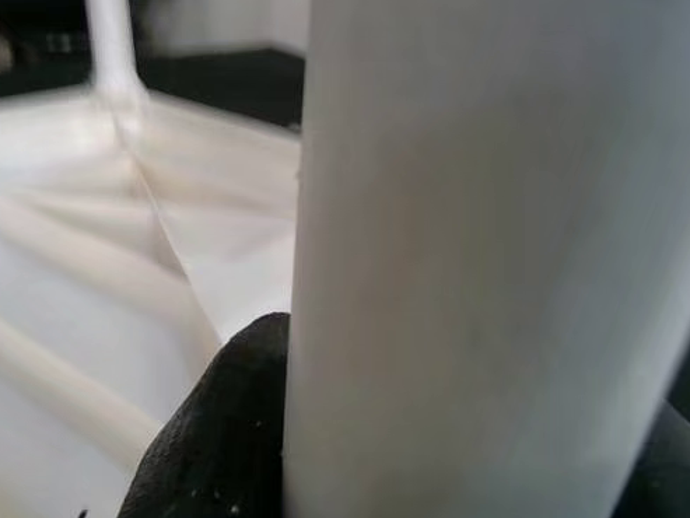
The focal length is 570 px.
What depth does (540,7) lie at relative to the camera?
0.152 ft

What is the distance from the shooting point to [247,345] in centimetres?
7.3

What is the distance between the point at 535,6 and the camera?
0.152ft

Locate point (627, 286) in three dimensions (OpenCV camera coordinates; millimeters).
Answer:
(27, 3, 52)

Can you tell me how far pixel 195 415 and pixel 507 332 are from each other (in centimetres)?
3.6

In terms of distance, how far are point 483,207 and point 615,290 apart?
0.050ft

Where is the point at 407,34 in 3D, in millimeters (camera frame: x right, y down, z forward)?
(5, -19, 49)

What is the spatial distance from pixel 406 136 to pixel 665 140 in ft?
0.071

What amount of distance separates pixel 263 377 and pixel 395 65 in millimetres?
38

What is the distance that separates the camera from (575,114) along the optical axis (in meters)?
0.045

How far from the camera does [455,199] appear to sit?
51 mm

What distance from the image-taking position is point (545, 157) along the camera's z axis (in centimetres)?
4.5

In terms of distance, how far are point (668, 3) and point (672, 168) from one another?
1.3cm

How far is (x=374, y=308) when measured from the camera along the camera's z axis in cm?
5.8

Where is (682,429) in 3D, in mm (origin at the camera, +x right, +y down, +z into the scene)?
(39, 20, 63)

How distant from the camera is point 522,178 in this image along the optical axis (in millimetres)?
47

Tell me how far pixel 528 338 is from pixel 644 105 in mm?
24

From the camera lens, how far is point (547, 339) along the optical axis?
0.181ft
